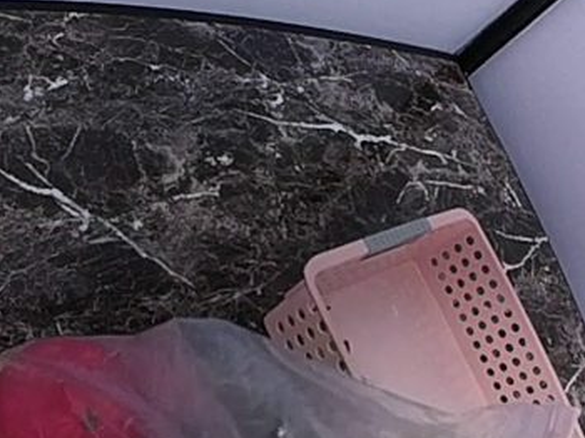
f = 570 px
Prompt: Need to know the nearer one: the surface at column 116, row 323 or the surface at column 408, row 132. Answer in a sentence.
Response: In the comparison between the surface at column 116, row 323 and the surface at column 408, row 132, the closer to the camera is the surface at column 116, row 323.

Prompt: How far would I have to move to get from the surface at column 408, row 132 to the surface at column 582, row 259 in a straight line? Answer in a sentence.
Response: Measured point to point, the surface at column 408, row 132 and the surface at column 582, row 259 are 335 millimeters apart.

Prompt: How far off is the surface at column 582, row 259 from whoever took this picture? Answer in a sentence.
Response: Measured from the camera, the surface at column 582, row 259 is 752 millimeters away.

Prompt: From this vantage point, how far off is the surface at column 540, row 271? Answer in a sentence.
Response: The estimated depth of the surface at column 540, row 271 from the camera is 675 millimeters.

